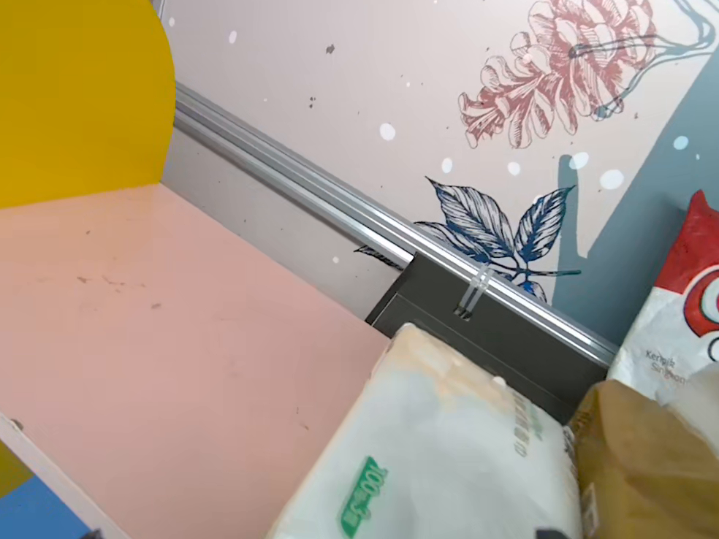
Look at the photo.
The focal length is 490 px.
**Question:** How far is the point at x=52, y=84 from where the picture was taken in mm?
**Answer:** The depth is 240 mm.

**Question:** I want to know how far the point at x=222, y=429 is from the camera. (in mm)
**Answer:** 195 mm or so.

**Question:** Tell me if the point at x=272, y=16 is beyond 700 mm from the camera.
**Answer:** no

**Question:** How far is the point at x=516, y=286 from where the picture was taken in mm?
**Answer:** Roughly 492 mm.

